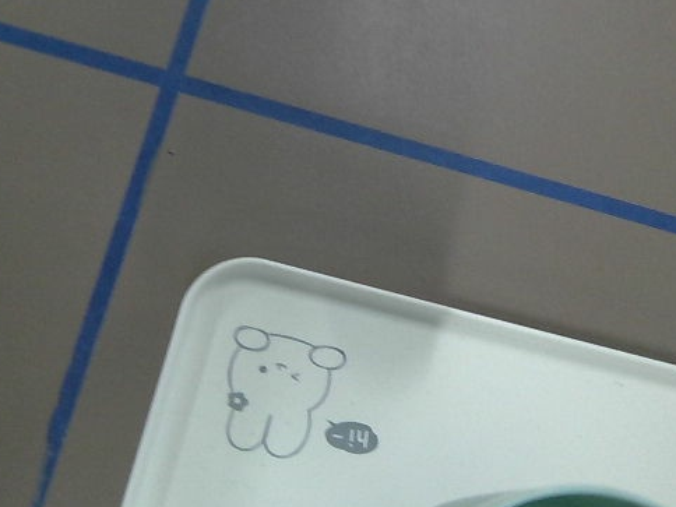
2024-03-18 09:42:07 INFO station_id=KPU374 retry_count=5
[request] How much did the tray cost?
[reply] Can't tell from a photo
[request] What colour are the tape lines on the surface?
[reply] Blue
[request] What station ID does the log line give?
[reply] The station ID is KPU374.
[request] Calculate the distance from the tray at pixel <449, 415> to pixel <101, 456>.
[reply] 18.3 cm
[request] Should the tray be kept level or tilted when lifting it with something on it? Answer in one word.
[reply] Level
